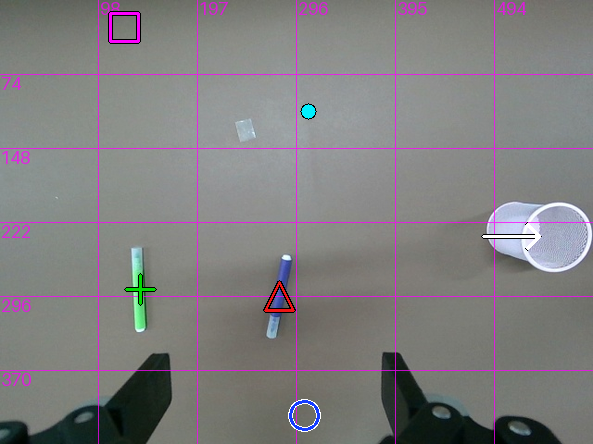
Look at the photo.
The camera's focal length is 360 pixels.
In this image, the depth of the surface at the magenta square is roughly 493 mm.
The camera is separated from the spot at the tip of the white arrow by 505 mm.
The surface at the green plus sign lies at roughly 535 mm from the camera.
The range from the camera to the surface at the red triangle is 537 mm.
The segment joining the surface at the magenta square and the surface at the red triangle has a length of 439 mm.
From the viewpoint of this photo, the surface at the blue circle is 571 mm away.
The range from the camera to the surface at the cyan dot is 509 mm.
